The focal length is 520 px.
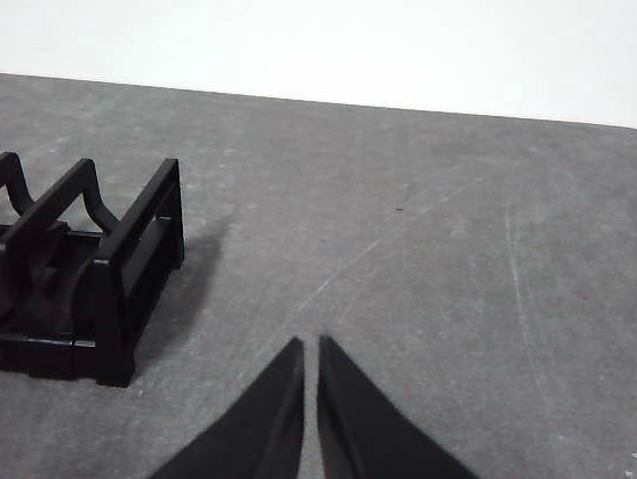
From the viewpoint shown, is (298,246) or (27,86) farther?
(27,86)

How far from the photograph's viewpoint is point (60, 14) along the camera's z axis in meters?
0.67

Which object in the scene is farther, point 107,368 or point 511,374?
point 511,374

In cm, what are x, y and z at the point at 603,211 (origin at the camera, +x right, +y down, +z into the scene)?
(26.7, -2.6, 49.5)

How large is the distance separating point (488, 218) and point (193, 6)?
459 millimetres

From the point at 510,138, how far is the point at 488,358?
1.350 feet

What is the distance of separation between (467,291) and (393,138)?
297 mm

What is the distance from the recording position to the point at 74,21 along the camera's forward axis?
0.67 meters

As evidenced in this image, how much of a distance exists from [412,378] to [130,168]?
33.6 centimetres

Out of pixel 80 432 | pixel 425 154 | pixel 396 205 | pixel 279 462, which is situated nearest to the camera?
pixel 279 462

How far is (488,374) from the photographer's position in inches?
11.97

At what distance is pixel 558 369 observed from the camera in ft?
1.02

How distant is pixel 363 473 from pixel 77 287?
10.25 inches

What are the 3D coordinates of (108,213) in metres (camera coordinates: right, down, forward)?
(-0.138, -0.017, 0.342)

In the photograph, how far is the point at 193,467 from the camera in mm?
72

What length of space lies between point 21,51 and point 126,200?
411 millimetres

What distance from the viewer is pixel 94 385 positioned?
0.895 ft

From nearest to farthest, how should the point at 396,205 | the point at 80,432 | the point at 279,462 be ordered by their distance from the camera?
the point at 279,462
the point at 80,432
the point at 396,205

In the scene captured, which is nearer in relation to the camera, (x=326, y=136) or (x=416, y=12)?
(x=326, y=136)

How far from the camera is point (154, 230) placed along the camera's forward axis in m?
0.33

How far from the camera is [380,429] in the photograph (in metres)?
0.08

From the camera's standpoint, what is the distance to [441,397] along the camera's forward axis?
0.29m

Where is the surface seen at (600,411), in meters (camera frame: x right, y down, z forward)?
(0.152, 0.092, 0.287)
